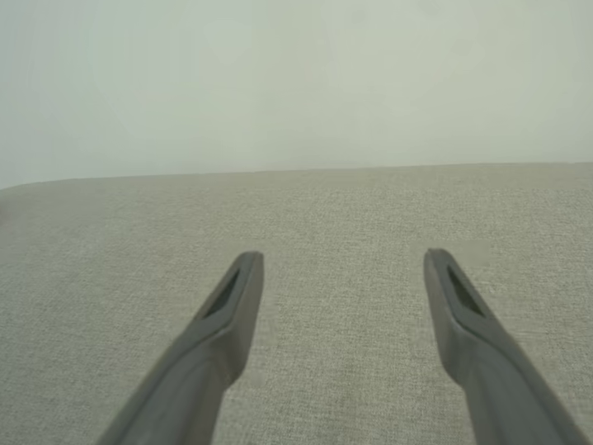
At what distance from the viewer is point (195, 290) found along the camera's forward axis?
28.9 cm

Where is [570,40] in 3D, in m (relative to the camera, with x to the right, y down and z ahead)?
(0.328, -0.222, 0.451)

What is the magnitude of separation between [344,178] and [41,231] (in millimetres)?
305

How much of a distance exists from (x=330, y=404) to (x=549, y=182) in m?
0.284

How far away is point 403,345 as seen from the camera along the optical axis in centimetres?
20.9

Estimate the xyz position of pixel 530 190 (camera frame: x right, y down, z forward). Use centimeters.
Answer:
(20.2, -2.9, 32.4)

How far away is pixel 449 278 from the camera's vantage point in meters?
0.090

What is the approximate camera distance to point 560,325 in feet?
0.639

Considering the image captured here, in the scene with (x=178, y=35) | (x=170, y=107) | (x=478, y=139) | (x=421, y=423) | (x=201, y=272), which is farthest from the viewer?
(x=170, y=107)

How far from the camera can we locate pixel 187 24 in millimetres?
616

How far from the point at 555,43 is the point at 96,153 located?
0.748 meters

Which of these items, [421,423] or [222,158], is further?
[222,158]

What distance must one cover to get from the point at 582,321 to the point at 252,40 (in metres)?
0.545

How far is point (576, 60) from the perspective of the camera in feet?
1.499

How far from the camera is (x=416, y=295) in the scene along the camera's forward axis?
238 mm

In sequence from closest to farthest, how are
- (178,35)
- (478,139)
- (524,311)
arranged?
(524,311) < (478,139) < (178,35)

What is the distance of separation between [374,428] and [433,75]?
0.478m

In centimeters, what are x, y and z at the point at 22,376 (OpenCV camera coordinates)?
(-16.4, 9.3, 25.8)

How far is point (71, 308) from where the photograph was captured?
303mm

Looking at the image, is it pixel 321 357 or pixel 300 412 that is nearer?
pixel 300 412

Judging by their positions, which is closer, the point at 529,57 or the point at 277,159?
the point at 529,57

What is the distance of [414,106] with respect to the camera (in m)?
0.553

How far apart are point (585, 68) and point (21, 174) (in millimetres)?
990
